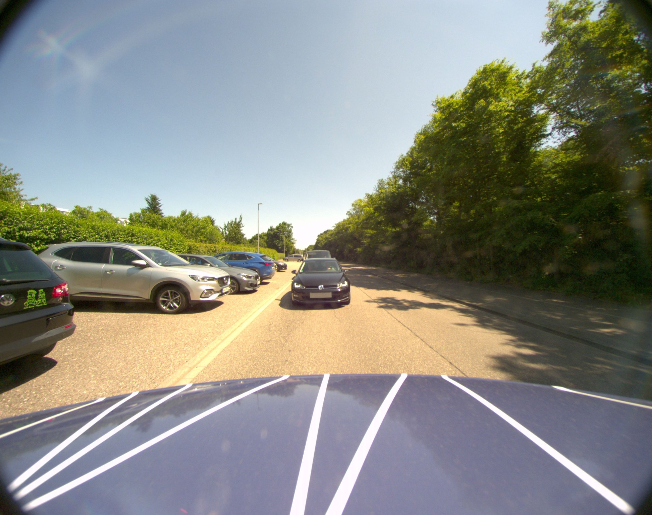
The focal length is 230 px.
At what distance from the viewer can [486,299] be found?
28.3ft

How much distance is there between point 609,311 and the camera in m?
6.72

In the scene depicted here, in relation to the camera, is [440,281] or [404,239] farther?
[404,239]

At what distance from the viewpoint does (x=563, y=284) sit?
10.6 metres

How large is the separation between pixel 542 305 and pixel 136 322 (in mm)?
11732

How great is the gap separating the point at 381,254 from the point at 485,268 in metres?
18.2

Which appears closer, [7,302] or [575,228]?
[7,302]

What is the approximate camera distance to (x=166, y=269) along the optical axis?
6400 millimetres

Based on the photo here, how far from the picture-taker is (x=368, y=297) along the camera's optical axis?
888cm

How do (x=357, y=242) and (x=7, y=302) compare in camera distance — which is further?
(x=357, y=242)

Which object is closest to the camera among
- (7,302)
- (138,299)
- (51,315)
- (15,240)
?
(7,302)

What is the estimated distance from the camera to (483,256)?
1467 centimetres

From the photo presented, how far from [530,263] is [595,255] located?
2848 mm

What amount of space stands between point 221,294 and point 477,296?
941cm

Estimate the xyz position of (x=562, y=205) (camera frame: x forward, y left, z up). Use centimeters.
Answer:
(918, -944, 219)

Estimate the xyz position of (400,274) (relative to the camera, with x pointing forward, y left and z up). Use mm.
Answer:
(20305, -6470, -1258)

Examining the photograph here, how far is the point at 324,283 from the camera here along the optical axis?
630 cm

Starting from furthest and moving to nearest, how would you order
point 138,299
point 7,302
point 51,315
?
point 138,299
point 51,315
point 7,302

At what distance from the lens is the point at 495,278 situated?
13335 millimetres

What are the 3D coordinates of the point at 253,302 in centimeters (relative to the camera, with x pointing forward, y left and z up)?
(791, 256, -146)

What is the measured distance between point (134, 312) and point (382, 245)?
3102 centimetres

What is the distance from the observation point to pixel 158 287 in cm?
534

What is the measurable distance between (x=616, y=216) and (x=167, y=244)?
20.3 m
